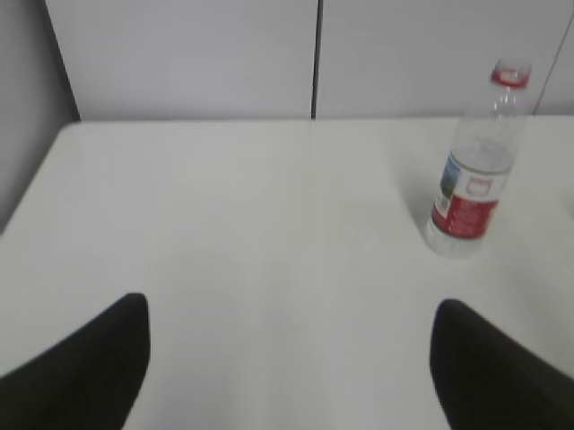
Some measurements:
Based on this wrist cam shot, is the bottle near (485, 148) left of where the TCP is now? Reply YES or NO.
NO.
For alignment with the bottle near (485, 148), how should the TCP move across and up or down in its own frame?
Right by 0.187 m and down by 0.035 m.
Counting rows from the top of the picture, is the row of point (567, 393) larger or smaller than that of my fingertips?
Larger.
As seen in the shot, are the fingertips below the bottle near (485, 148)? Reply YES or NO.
YES.
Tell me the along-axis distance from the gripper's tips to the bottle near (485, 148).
0.318 m.
